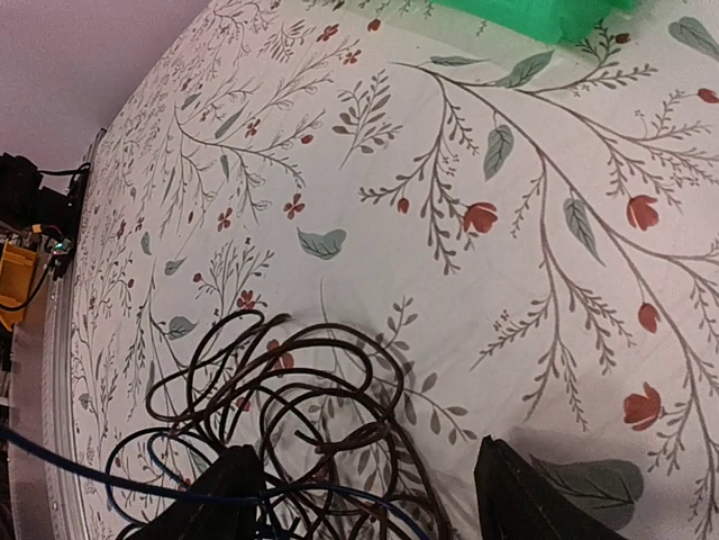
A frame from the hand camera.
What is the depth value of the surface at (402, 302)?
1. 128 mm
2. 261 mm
1
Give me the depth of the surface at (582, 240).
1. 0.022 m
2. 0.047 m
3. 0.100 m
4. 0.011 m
3
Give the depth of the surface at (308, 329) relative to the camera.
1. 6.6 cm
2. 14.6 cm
2
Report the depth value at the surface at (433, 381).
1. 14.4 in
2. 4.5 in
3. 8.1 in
2
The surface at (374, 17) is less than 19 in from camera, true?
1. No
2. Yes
2
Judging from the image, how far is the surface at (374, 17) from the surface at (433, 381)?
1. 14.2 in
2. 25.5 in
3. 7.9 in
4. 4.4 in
3
